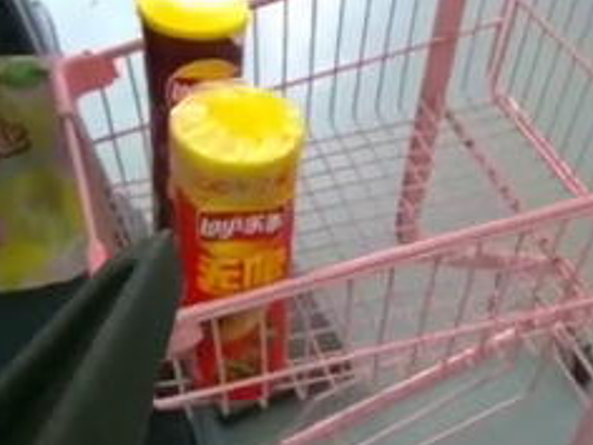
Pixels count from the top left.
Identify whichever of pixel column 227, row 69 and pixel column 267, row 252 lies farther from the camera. Probably pixel column 227, row 69.
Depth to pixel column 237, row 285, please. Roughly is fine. Roughly 49 cm from the viewpoint.
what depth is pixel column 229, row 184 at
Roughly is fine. Pixel column 229, row 184 sits about 44 cm away.
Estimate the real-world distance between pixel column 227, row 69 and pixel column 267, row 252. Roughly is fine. It's about 14 cm.
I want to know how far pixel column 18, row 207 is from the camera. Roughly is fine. 77 cm, roughly.
